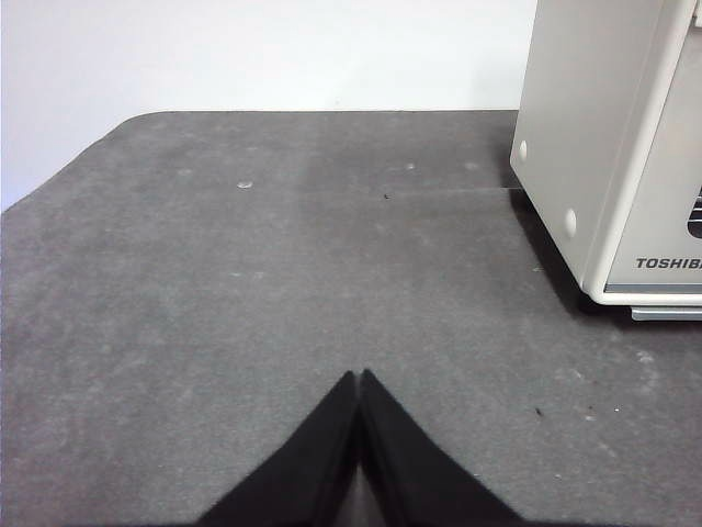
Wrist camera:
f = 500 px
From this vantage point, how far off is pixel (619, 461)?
23.7 centimeters
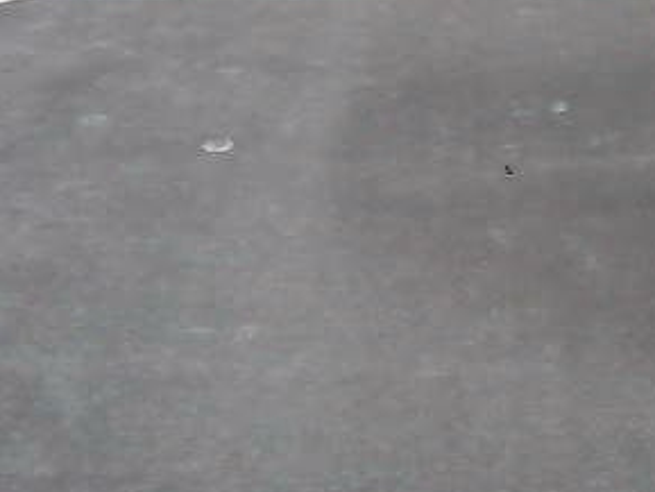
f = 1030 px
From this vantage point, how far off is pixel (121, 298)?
40.4 centimeters
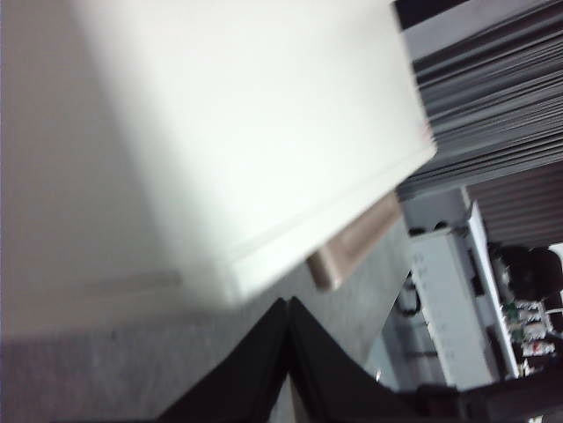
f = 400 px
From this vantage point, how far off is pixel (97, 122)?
9.3 centimeters
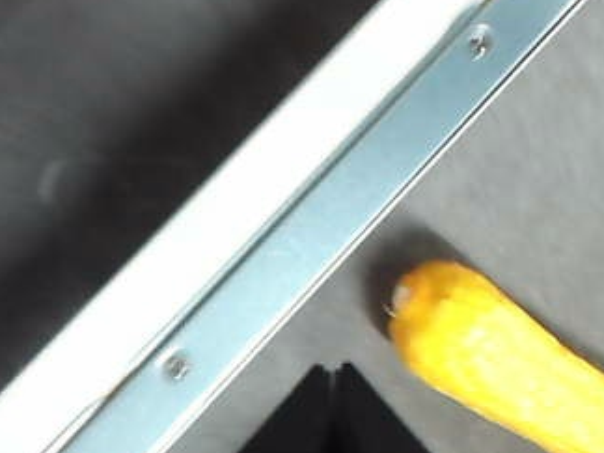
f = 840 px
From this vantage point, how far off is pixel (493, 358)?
26.9 centimeters
